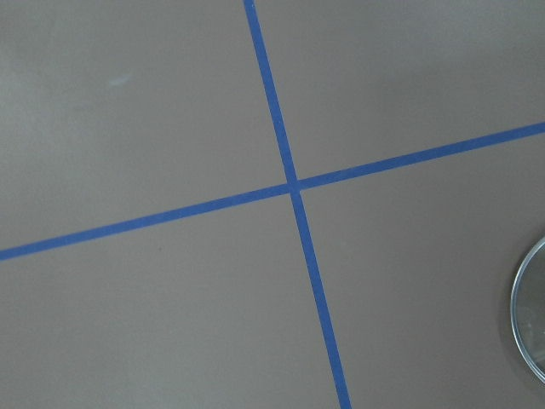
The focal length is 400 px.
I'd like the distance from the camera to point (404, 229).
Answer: 37.7 cm
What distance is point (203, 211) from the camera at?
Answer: 38.5 cm
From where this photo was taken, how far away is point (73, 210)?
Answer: 39.0 cm
